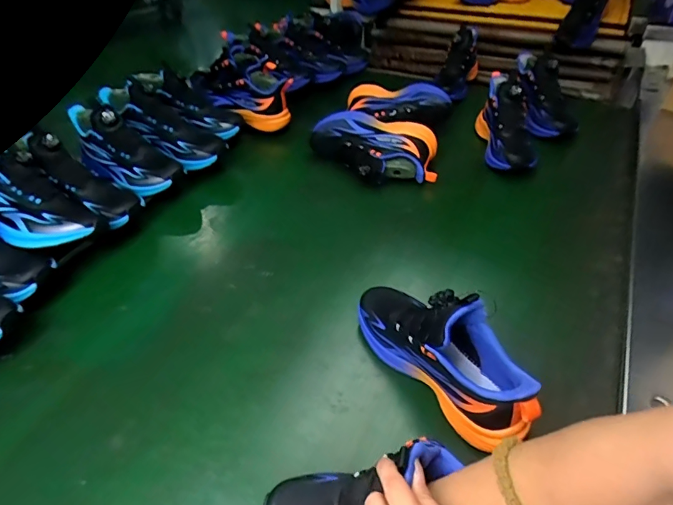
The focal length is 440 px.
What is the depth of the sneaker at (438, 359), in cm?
48.6
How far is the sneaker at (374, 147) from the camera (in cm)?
86.8
